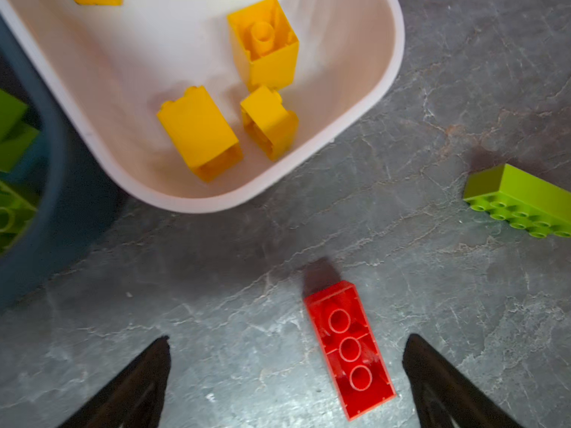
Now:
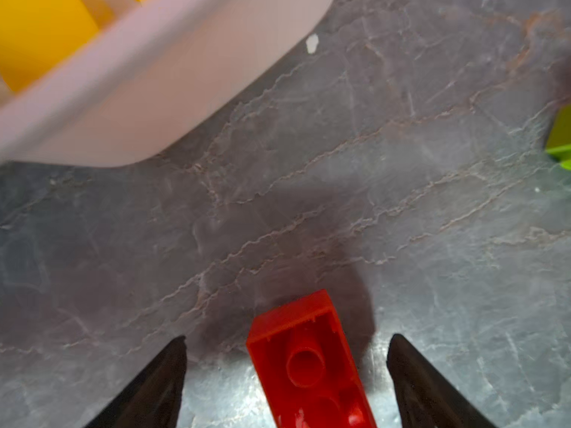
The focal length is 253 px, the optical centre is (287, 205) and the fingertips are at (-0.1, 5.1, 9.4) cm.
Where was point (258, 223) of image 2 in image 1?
[302, 241]
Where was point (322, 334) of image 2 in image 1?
[348, 301]
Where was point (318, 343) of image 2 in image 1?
[346, 306]
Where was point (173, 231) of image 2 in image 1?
[250, 246]
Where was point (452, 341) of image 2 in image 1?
[420, 313]
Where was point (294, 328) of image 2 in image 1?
[333, 297]
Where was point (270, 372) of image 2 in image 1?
[319, 324]
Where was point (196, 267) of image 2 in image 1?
[264, 269]
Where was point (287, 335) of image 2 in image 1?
[329, 302]
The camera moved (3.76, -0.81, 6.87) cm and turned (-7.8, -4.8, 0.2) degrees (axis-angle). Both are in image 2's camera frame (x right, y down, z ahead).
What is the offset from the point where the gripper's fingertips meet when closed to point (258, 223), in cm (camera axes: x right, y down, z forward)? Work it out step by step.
Same point in image 1: (302, 241)
Lens distortion: small
Corrected for the turn = (302, 241) rotated by (7.8, 4.8, -0.2) degrees = (323, 206)
Disparity in x = 323 - 258 = 65 px
Pixels from centre = 323 - 287 = 36 px
Depth = (focal length · move right - pixels from centre · move ahead) / disparity = (253 · 3.76 - 36 · 6.87) / 65 = (951.28 - 247.32) / 65 = 703.96 / 65 = 10.8 cm
Right of the camera = (x - centre x) · depth / focal length = (258 - 287) · 10.8 / 253 = -1.2 cm
Down from the camera = (y - centre y) · depth / focal length = (223 - 205) · 10.8 / 253 = 0.8 cm
Offset = (right, down, depth) - fingertips = (-1.2, 0.8, 10.8) - (-0.1, 5.1, 9.4) = (-1.1, -4.3, 1.4) cm
Between the fingers? no
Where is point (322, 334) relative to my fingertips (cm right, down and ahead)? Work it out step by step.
Same point in image 1: (348, 301)
Lens distortion: small
Corrected for the turn = (348, 301) rotated by (7.8, 4.8, -0.2) degrees = (368, 265)
Disparity in y = 265 - 334 = -69 px
Pixels from centre = 265 - 205 = 60 px
Depth = (focal length · move down - pixels from centre · move ahead) / disparity = (253 · (-0.81) - 60 · 6.87) / (-69) = (-204.93 - 412.2) / (-69) = -617.13 / (-69) = 8.9 cm
Right of the camera ≈ 1.2 cm
Down from the camera ≈ 4.2 cm
Offset = (right, down, depth) - fingertips = (1.2, 4.2, 8.9) - (-0.1, 5.1, 9.4) = (1.3, -0.9, -0.5) cm
Between the fingers? yes
